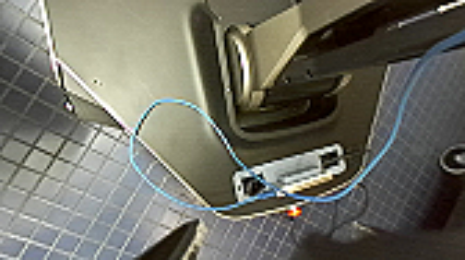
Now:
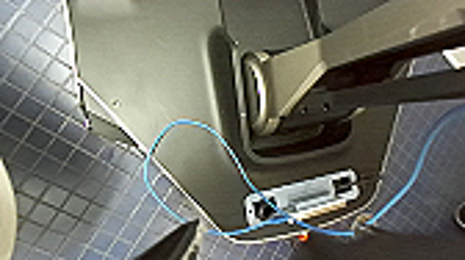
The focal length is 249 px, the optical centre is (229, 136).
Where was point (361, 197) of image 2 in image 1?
[347, 172]
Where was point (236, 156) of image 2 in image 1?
[222, 133]
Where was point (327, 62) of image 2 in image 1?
[308, 27]
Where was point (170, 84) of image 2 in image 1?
[152, 62]
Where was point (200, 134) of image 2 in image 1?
[185, 112]
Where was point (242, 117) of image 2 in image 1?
[227, 93]
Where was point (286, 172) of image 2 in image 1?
[274, 148]
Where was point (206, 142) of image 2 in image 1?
[191, 121]
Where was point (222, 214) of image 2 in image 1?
[211, 191]
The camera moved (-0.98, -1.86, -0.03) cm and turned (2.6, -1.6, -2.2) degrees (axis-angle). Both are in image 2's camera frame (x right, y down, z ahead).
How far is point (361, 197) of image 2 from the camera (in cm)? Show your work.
In image 1: (347, 172)
Lens distortion: small
Corrected for the turn = (347, 172) rotated by (-2.6, 1.6, 2.2) degrees = (355, 189)
Disparity in y = 189 − 197 = -8 px, too small to triangulate
Depth ≈ 45.9 cm
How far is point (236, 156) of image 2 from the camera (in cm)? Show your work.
In image 1: (222, 133)
Lens distortion: small
Corrected for the turn = (222, 133) rotated by (-2.6, 1.6, 2.2) degrees = (229, 144)
Disparity in y = 144 − 156 = -12 px
Pixels from centre = 144 − 136 = 8 px
Depth = (focal length × move down − pixels from centre × move ahead) / disparity = (249 × (-1.86) − 8 × (-0.03)) / (-12) = (-463.14 − (-0.24)) / (-12) = -462.9 / (-12) = 38.6 cm
